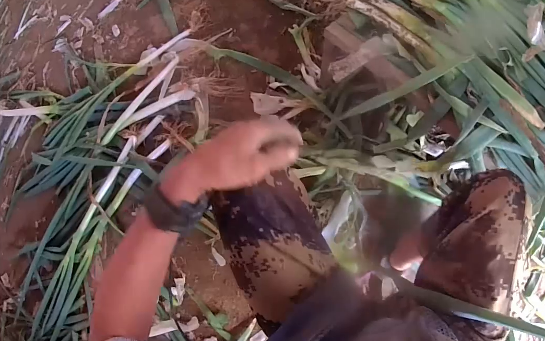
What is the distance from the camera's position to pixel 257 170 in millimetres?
356

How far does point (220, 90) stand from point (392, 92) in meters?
0.525

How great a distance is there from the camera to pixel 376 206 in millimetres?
843

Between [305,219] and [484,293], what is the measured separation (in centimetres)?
28.5

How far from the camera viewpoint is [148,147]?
0.894 meters

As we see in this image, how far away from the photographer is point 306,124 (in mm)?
918

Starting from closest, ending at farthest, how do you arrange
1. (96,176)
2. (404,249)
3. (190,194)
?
(190,194) → (404,249) → (96,176)

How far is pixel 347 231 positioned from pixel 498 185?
1.600 ft

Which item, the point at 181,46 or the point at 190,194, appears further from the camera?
the point at 181,46

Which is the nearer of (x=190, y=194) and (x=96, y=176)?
(x=190, y=194)

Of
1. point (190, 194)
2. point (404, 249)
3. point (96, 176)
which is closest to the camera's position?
point (190, 194)

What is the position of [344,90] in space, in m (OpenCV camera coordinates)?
(0.198, -0.227, 0.875)

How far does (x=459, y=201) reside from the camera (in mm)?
424

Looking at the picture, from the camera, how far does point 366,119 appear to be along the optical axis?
3.015 ft

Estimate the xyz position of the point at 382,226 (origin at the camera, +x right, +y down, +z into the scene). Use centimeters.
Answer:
(29.7, 15.6, 83.5)

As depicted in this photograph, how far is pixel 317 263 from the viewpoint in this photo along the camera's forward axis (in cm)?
42.3

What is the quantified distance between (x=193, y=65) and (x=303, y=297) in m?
0.781

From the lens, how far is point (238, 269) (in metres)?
0.407

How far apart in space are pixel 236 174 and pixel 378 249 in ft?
1.983

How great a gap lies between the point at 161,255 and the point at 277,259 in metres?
0.143

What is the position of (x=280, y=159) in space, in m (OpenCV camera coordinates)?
(0.010, -0.013, 0.377)

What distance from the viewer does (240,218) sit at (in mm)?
384
